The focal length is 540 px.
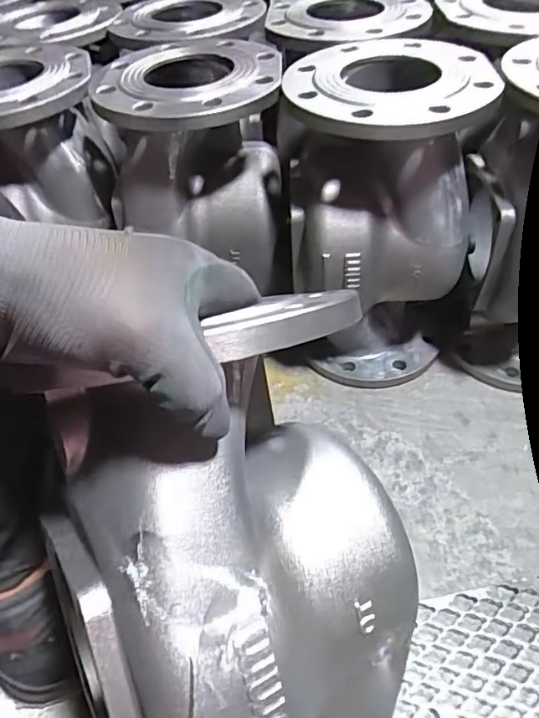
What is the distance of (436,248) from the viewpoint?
0.580 m

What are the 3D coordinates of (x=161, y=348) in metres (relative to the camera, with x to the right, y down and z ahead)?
(-0.041, -0.004, 0.205)

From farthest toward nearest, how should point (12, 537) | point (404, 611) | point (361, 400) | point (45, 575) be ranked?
point (361, 400) > point (45, 575) > point (12, 537) > point (404, 611)

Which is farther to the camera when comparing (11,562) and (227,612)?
(11,562)

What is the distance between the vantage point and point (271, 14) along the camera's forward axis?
701 millimetres

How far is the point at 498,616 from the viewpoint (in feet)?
1.726

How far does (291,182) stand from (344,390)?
0.281 meters

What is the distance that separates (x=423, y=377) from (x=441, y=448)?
110 millimetres

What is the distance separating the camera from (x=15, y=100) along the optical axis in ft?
1.866

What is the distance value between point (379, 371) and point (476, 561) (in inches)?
10.28

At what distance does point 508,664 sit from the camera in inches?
19.59

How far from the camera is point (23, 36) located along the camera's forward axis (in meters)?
0.721

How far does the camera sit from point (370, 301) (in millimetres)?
641

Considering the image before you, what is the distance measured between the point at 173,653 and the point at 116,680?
37 millimetres

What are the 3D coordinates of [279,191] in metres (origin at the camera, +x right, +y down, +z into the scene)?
(0.012, -0.200, 0.641)

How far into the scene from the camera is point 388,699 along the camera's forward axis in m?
0.340

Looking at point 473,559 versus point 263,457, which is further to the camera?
point 473,559

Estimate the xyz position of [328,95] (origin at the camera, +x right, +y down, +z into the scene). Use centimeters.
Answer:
(5.6, -24.9, 50.9)

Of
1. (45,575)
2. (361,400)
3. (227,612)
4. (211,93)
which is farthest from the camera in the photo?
(361,400)

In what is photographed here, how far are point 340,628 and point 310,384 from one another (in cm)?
46.6

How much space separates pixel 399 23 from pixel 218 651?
659mm

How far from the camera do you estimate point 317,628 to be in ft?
0.959
